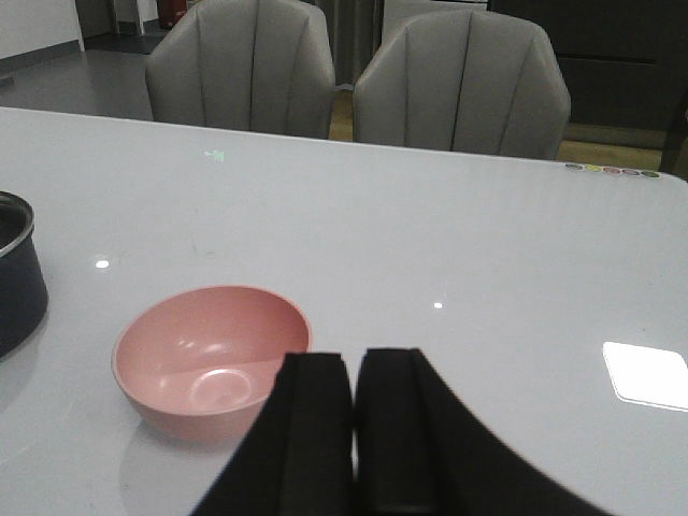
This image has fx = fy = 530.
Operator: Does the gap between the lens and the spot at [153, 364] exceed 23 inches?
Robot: no
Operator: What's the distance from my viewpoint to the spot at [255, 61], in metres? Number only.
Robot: 1.369
